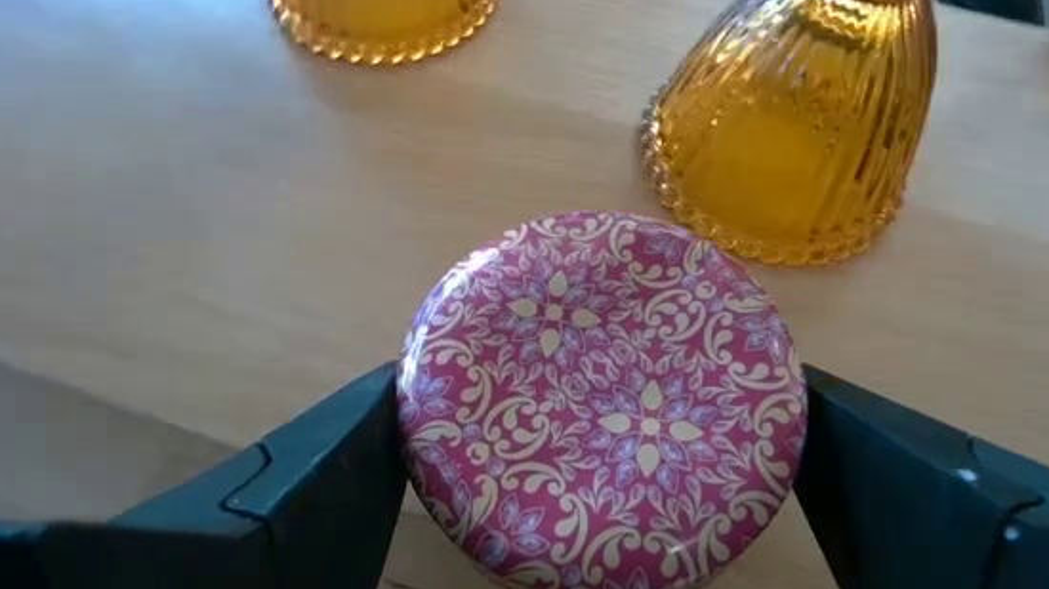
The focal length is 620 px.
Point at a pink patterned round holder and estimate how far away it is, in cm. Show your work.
Location: (603, 385)
Opposite edges: (457, 264), (743, 550)
Apparent size = √((743 - 457)² + (550 - 264)²) = 404 px
Real size ≈ 5.8 cm
Depth = focal length · real size / apparent size = 620 · 5.8 / 404 = 8.9 cm
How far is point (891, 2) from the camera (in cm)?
11.8
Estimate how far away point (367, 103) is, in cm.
16.9
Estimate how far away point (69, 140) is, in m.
0.158
